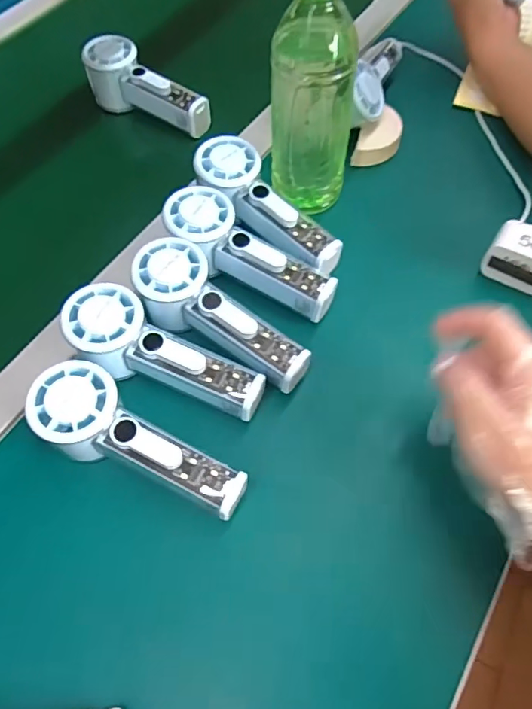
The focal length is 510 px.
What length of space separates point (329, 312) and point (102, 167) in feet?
1.24

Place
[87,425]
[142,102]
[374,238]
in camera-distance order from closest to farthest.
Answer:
[87,425] → [374,238] → [142,102]

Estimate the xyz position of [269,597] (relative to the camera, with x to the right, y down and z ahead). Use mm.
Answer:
(2, 166, 345)

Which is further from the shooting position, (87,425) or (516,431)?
(87,425)

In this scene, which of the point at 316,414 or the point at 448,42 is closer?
the point at 316,414

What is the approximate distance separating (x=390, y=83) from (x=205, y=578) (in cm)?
54.9

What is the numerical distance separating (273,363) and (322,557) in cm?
14.3

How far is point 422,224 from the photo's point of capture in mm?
484

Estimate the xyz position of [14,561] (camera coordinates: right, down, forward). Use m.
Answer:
(-0.170, 0.140, 0.343)

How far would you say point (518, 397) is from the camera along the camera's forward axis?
28.4cm

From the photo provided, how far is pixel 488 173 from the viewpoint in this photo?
0.50m

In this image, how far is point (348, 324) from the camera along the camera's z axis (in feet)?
1.42

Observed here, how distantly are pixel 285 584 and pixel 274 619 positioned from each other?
23 mm

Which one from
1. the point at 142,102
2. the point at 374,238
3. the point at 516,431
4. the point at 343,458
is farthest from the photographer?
the point at 142,102

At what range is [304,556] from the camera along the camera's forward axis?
0.36 meters

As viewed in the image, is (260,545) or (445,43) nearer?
(260,545)

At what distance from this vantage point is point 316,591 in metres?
0.35

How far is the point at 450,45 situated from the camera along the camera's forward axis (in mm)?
590

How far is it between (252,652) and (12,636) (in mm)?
154

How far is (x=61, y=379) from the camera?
13.34 inches

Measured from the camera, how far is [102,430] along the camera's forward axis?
13.10 inches

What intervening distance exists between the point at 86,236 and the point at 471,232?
456 millimetres

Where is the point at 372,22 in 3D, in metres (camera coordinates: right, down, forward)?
(0.130, -0.406, 0.621)
